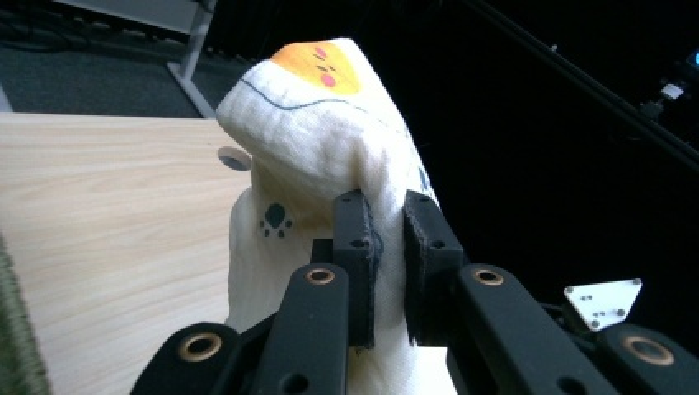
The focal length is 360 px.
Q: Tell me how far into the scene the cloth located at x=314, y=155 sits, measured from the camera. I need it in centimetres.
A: In camera coordinates, the cloth located at x=314, y=155 has a depth of 11.3 centimetres.
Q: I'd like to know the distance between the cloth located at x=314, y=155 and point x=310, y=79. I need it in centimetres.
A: The actual distance between the cloth located at x=314, y=155 and point x=310, y=79 is close to 3.5 centimetres.
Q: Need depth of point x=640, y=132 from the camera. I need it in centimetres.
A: In camera coordinates, point x=640, y=132 has a depth of 103.6 centimetres.
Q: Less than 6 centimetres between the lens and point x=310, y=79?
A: No.
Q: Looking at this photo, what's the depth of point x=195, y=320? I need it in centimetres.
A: The camera is separated from point x=195, y=320 by 30.0 centimetres.
